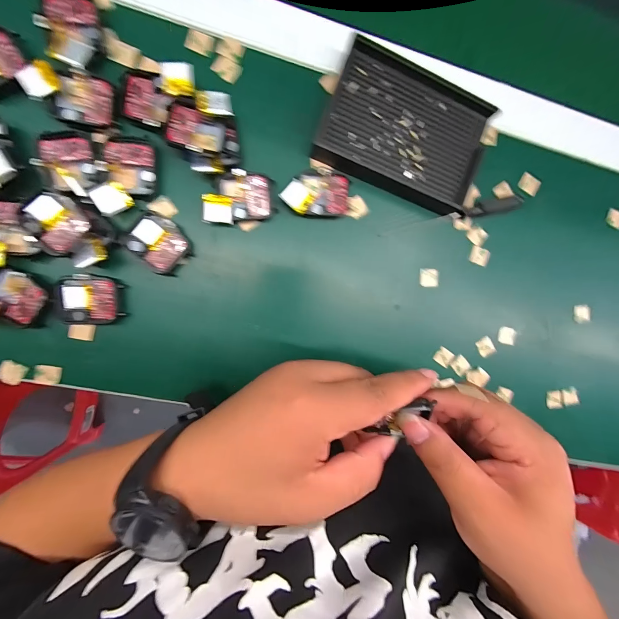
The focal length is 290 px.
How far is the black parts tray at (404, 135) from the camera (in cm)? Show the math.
Edges: (330, 97), (479, 162)
True size ≈ 13.6 cm
Size in the image = √((479 - 330)² + (162 - 97)²) = 163 px
Depth = focal length · true size / size in the image = 290 · 13.6 / 163 = 24.2 cm
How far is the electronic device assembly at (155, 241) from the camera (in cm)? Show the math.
Edges: (137, 223), (182, 262)
True size ≈ 4.8 cm
Size in the image = √((182 - 137)² + (262 - 223)²) = 60 px
Depth = focal length · true size / size in the image = 290 · 4.8 / 60 = 23.2 cm
